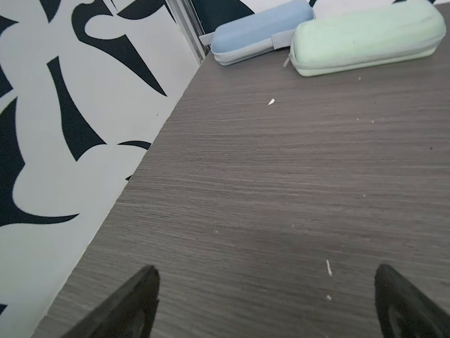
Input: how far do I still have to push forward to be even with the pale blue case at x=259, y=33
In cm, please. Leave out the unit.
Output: 34.6
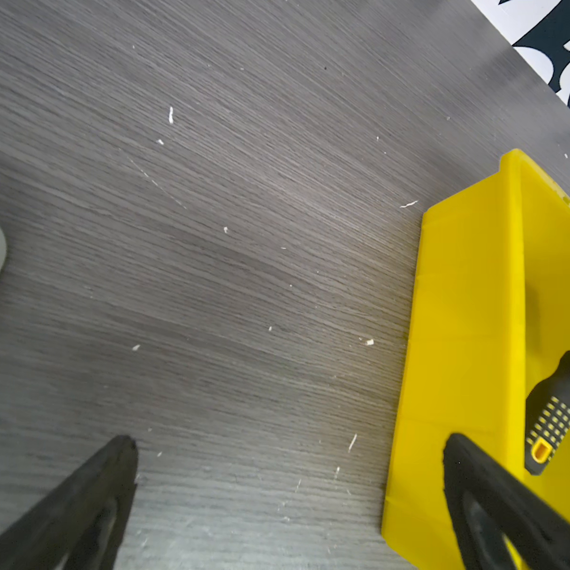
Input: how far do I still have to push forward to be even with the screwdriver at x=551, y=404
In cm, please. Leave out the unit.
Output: 8.5
